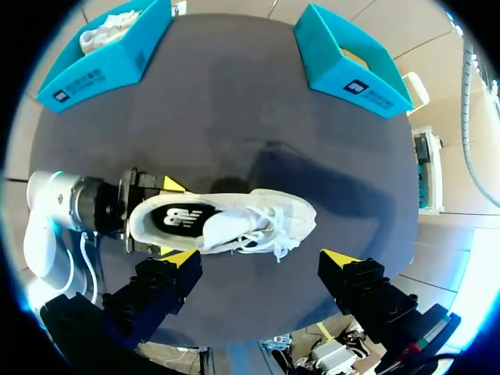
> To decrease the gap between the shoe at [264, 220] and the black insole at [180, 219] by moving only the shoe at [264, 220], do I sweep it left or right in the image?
left
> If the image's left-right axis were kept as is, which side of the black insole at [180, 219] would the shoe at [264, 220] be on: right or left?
right
